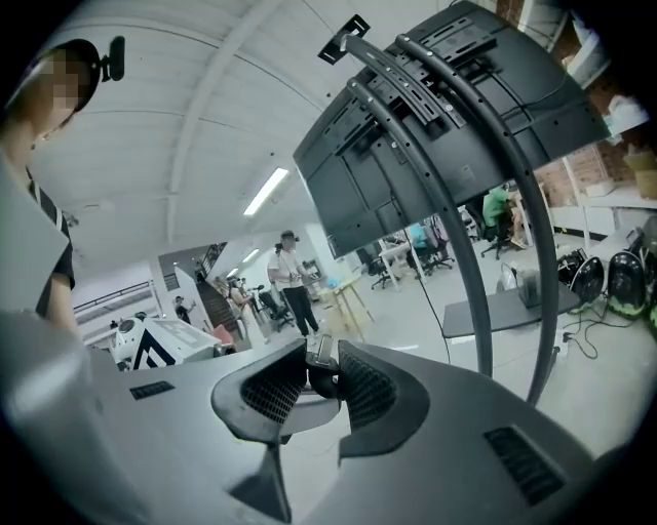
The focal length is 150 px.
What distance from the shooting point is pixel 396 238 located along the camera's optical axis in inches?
96.97

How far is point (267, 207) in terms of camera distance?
129.88 inches

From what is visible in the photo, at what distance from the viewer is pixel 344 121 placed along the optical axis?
1.416 ft

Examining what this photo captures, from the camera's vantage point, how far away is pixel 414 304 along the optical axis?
76.39 inches

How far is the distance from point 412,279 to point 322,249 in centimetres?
245.0

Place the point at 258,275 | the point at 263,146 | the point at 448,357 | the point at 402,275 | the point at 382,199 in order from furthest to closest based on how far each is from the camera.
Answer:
the point at 258,275 → the point at 402,275 → the point at 263,146 → the point at 448,357 → the point at 382,199

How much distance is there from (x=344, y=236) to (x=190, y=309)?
5795mm

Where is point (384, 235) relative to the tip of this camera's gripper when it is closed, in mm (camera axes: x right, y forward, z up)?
(214, 416, 155)

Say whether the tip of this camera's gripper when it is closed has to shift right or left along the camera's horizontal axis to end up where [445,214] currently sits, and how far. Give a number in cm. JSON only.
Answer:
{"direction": "right", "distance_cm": 28.7}

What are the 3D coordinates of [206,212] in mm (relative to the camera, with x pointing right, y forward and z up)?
(-2291, 2508, 1000)

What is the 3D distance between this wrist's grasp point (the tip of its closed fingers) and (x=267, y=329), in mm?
4073

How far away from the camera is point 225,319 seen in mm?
4992

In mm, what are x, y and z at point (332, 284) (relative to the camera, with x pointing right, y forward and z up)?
(78, 1824, -239)

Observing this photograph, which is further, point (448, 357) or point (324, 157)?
point (448, 357)

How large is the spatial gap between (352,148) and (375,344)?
67.57 inches

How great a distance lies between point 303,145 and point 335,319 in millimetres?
2048

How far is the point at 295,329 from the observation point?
10.126 ft

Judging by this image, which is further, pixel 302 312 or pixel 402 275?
pixel 402 275

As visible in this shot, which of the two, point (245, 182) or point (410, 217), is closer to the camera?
point (410, 217)

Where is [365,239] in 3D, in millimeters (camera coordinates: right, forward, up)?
(155, 583, 96)

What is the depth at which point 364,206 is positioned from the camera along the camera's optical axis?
22.60 inches

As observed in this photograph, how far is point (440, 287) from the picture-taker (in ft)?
6.44

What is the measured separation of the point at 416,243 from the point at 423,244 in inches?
5.15

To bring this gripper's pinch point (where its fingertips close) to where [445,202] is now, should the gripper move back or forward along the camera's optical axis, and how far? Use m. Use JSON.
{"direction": "forward", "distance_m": 0.188}

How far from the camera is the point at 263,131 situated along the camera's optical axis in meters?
1.58

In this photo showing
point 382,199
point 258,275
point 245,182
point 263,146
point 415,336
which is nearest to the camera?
point 382,199

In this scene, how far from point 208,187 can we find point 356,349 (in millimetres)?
2940
